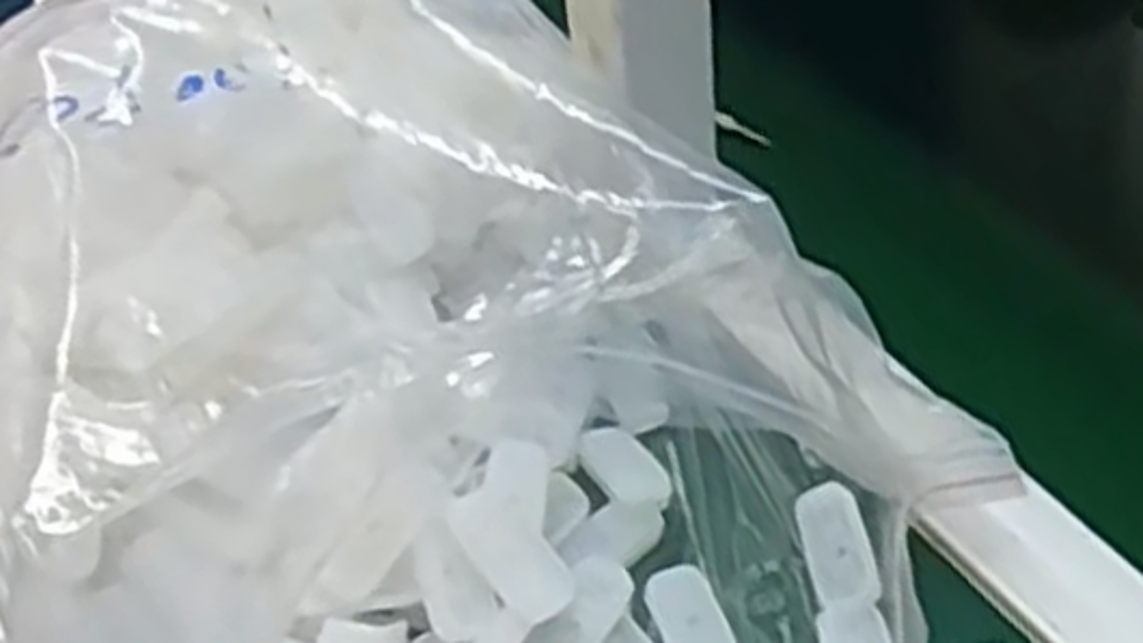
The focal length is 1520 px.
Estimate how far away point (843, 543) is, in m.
0.460
